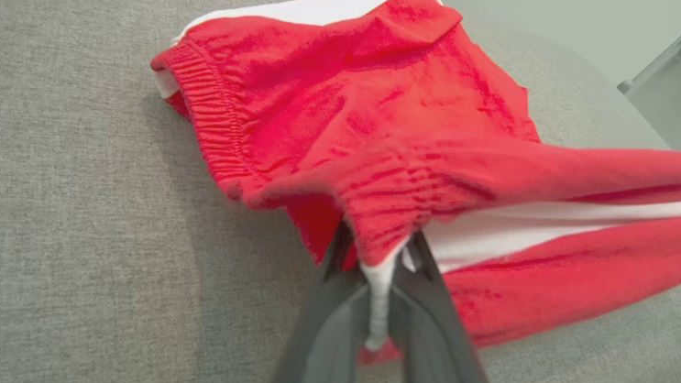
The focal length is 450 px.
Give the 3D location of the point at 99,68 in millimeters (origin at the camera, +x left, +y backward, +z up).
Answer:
(111, -209, 57)

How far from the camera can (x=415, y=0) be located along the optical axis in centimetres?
31.0

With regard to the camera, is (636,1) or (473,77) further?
(636,1)

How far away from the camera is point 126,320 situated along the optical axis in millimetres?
157

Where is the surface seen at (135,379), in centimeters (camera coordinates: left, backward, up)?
(6.8, -15.0, -6.3)

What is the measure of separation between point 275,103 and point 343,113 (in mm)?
34

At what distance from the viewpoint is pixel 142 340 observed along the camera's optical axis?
15.6 centimetres

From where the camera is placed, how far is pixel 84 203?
6.74 inches

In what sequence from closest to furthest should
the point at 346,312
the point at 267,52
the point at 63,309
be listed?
the point at 346,312 → the point at 63,309 → the point at 267,52

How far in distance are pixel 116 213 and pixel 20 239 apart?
0.032 meters

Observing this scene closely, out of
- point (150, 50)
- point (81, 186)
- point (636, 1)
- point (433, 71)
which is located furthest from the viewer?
point (636, 1)

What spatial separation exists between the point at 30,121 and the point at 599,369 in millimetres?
313

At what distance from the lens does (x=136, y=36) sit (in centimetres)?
23.1

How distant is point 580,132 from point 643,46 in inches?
36.20

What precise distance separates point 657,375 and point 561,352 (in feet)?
0.316

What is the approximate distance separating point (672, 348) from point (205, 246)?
0.322 meters

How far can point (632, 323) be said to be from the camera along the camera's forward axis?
287 mm

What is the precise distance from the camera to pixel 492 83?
0.323 meters

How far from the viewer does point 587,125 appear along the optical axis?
0.441m

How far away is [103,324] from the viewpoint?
15.4cm

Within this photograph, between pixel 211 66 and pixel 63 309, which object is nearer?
pixel 63 309

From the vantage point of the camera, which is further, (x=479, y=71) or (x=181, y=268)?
(x=479, y=71)

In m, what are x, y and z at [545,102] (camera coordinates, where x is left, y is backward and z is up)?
(-0.200, -0.423, 0.087)
